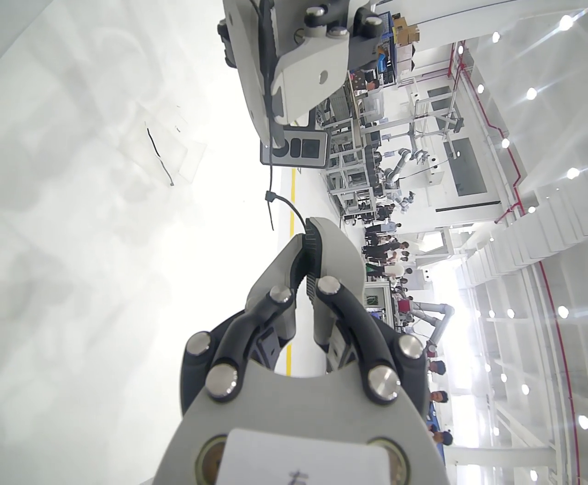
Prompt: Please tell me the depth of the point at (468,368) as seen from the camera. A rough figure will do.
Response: About 611 centimetres.

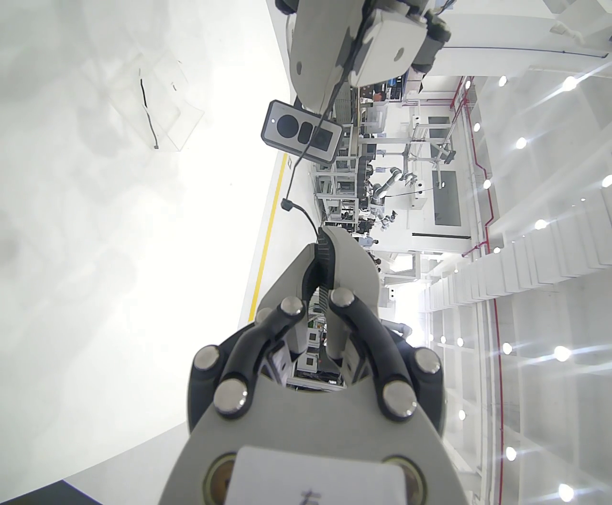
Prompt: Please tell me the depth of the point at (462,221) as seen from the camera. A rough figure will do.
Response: About 697 centimetres.

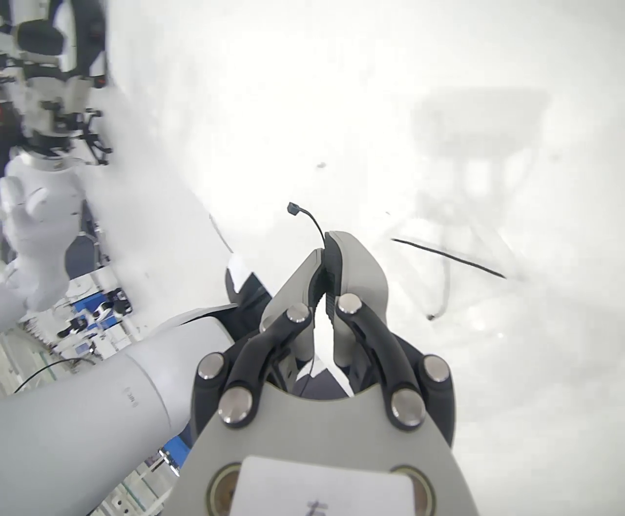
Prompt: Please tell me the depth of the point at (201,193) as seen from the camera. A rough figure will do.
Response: About 35 centimetres.

